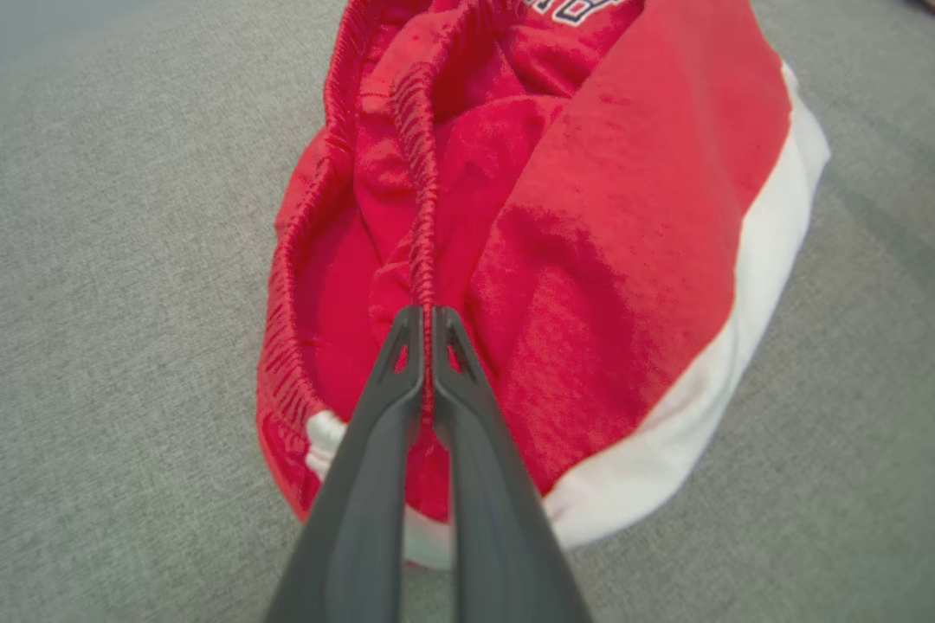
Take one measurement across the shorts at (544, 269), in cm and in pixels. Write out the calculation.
Real span ≈ 15.0 cm
Opposite edges: (288, 186), (760, 340)
Apparent span = √((760 - 288)² + (340 - 186)²) = 496 px
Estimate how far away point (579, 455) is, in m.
0.097
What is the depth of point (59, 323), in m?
0.146
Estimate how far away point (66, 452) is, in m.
0.126
